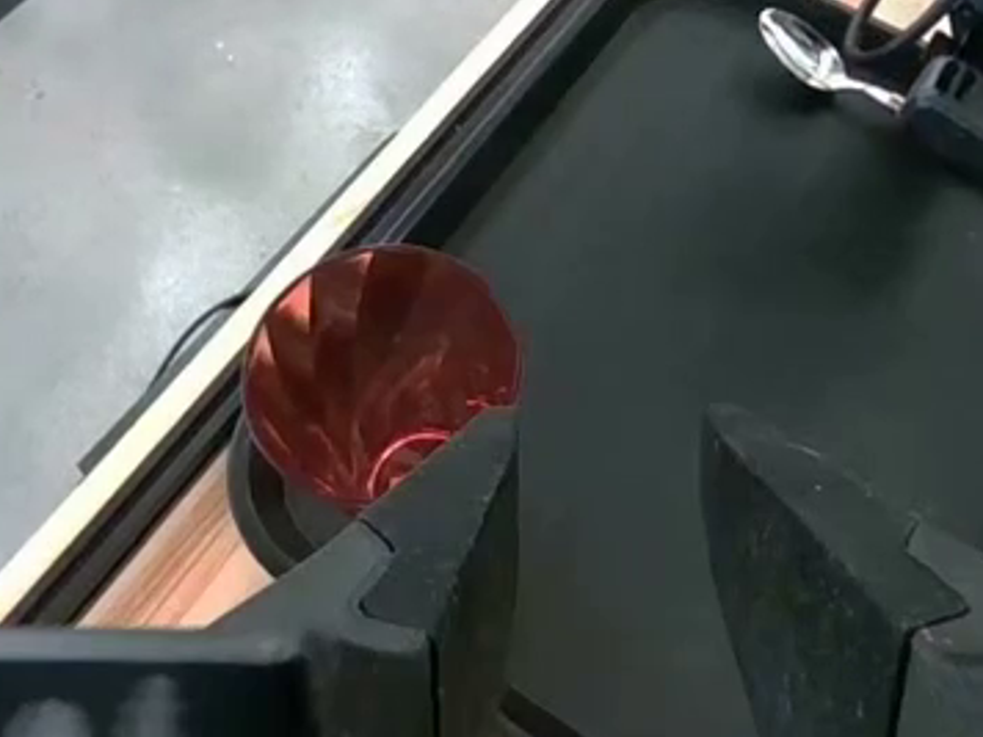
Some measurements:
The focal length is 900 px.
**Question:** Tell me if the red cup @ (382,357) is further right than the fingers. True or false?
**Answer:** false

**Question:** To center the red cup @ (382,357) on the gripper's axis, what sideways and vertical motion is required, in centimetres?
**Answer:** 7.1 cm to the left / 8.4 cm down

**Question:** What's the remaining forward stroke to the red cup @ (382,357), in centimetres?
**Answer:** 21.9 cm

